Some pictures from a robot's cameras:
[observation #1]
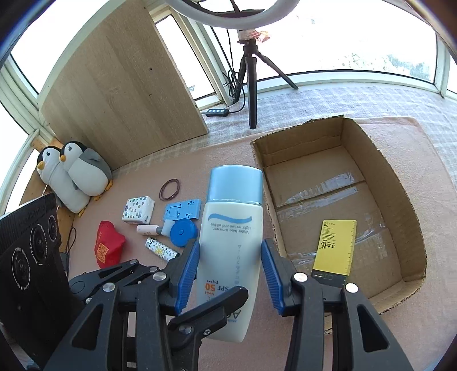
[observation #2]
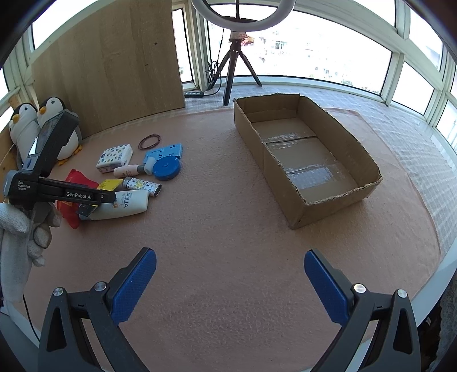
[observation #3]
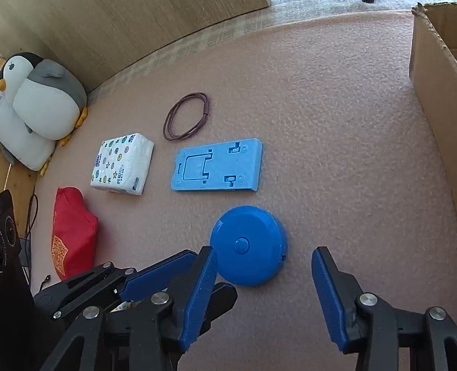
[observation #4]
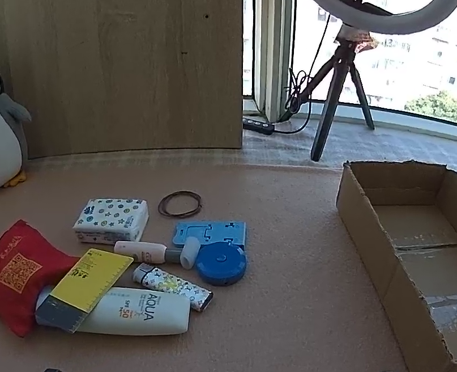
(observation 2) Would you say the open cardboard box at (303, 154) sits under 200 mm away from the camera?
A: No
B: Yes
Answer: A: No
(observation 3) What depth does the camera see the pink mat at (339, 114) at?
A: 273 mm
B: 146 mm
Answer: B: 146 mm
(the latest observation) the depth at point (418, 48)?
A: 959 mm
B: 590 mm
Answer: B: 590 mm
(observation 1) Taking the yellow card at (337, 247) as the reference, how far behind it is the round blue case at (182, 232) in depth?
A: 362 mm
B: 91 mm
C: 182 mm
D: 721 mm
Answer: B: 91 mm
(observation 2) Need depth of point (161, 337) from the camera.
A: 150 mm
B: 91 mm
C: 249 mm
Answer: A: 150 mm
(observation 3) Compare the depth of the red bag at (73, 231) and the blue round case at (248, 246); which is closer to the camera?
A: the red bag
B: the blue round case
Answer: B: the blue round case
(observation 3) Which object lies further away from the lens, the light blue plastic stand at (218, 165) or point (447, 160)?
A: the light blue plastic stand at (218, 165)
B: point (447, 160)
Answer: A: the light blue plastic stand at (218, 165)
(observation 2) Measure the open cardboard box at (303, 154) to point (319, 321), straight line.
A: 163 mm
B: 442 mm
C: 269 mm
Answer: C: 269 mm
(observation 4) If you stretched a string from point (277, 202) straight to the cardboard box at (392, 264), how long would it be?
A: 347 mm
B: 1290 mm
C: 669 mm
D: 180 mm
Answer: D: 180 mm
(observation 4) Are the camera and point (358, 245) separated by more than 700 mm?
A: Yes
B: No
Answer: B: No
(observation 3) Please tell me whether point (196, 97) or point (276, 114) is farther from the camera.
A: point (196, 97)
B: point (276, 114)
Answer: A: point (196, 97)
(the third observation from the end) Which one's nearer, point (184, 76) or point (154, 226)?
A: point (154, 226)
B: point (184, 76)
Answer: A: point (154, 226)
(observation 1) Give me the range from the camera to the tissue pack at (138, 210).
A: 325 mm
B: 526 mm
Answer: A: 325 mm
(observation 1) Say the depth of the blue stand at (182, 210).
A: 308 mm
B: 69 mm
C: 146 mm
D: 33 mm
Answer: A: 308 mm
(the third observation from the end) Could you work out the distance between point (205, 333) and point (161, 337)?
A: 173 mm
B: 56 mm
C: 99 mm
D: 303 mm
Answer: B: 56 mm
